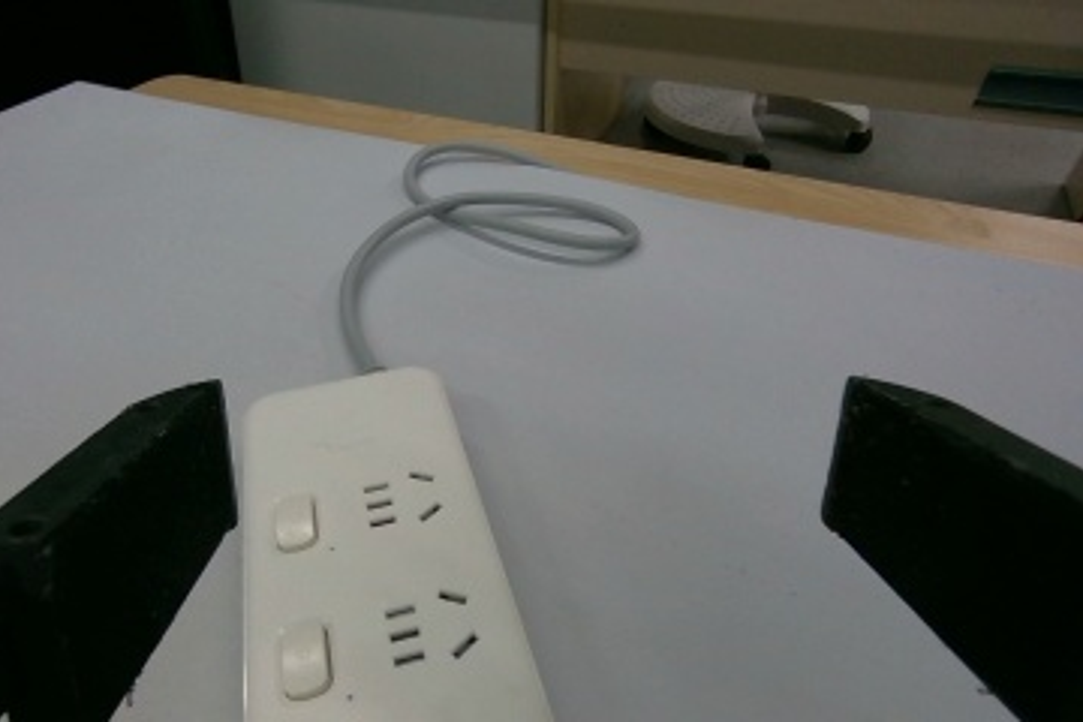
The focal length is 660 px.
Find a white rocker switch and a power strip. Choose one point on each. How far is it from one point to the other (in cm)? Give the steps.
White rocker switch: pixel (302, 648), depth: about 16.3 cm
Power strip: pixel (386, 633), depth: about 16.6 cm
Difference in the image plane: about 2.1 cm
Depth difference = 16.6 - 16.3 = 0.3 cm
Distance = sqrt(difference in the image plane^2 + depth difference^2) = sqrt(2.1^2 + 0.3^2) = 2.1 cm
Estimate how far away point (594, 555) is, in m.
0.21
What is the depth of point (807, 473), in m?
0.23
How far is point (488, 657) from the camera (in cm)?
16.1
